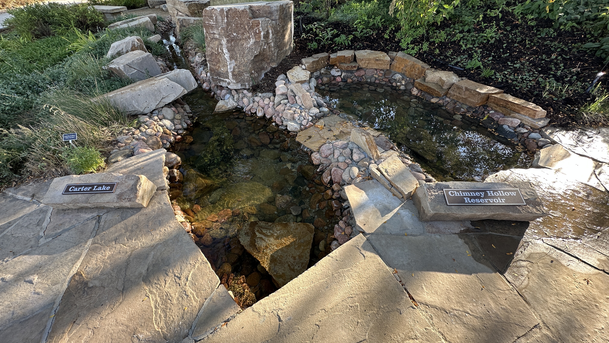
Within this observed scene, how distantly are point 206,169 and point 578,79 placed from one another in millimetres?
5690

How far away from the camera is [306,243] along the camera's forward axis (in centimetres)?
251

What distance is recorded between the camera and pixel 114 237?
2.25m

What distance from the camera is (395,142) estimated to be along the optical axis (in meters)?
3.65

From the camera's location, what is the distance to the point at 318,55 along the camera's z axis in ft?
16.4

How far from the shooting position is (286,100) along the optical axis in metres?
4.31

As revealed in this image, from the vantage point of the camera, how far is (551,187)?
266cm

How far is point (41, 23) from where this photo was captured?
20.8ft

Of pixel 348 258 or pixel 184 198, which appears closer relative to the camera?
pixel 348 258

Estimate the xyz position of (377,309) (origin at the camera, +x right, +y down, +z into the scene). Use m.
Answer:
(0.50, 0.95, 1.70)

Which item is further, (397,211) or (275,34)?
(275,34)

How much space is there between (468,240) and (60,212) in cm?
383

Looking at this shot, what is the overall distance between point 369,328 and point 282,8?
4.75m

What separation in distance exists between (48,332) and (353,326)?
2027 millimetres

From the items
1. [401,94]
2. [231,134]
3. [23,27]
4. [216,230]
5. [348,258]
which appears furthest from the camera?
[23,27]

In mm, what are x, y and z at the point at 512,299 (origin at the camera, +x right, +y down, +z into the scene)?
(1464, 903, 1749)

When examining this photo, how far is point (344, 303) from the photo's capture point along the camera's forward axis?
1.74m

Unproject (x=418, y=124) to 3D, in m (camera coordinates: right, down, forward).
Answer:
(1.84, -0.76, 4.01)

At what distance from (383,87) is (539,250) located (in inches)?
147

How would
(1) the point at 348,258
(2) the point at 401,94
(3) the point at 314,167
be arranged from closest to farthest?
(1) the point at 348,258 → (3) the point at 314,167 → (2) the point at 401,94

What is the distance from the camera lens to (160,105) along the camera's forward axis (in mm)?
4031

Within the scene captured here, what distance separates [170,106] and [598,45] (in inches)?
267

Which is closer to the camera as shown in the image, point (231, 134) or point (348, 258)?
point (348, 258)
